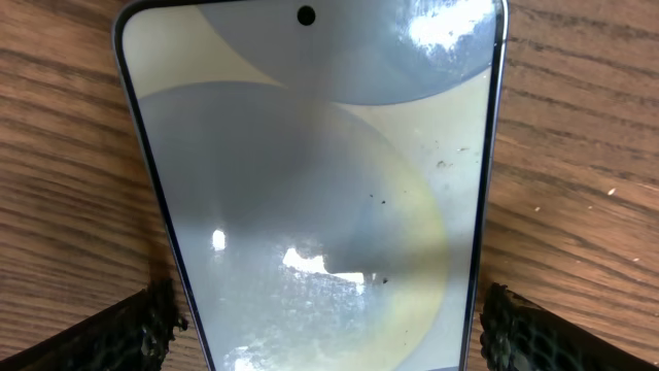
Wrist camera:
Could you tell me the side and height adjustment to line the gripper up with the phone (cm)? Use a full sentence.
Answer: The end effector points straight at the phone after shifting 0.1 centimetres to the left and 4.0 centimetres up.
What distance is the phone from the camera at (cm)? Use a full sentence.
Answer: The phone is at a depth of 7.7 centimetres.
